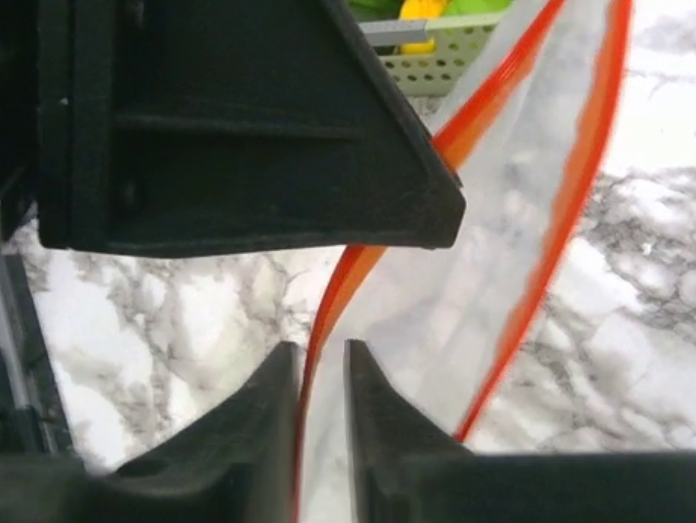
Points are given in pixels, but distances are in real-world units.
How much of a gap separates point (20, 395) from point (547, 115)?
493mm

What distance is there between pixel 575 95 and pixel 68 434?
1.540ft

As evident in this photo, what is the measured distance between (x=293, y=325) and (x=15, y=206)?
34.9 centimetres

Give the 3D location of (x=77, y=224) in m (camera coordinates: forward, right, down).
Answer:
(0.099, -0.045, -0.006)

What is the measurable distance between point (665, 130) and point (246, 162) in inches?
14.69

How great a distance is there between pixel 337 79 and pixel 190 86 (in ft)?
0.089

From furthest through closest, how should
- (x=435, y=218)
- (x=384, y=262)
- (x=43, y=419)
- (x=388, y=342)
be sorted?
1. (x=43, y=419)
2. (x=384, y=262)
3. (x=388, y=342)
4. (x=435, y=218)

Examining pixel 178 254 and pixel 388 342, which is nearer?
pixel 178 254

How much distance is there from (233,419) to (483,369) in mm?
288

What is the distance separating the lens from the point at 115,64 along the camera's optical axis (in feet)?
0.295

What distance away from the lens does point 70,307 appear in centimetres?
54.0

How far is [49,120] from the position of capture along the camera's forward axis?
9.0 centimetres

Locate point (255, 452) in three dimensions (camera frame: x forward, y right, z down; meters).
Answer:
(0.080, -0.013, 0.026)

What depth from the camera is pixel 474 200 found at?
42.9 cm

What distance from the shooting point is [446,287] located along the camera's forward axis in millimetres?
399

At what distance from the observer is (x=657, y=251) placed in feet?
1.172

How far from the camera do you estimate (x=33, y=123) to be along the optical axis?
0.095 m

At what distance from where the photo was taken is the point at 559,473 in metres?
0.033

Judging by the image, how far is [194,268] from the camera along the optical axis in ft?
1.647

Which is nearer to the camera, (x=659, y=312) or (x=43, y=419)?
(x=659, y=312)

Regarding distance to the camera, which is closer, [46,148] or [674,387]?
[46,148]

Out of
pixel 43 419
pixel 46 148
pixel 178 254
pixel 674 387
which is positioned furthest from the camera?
pixel 43 419

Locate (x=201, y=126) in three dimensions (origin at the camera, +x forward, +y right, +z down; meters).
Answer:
(0.103, -0.025, -0.023)
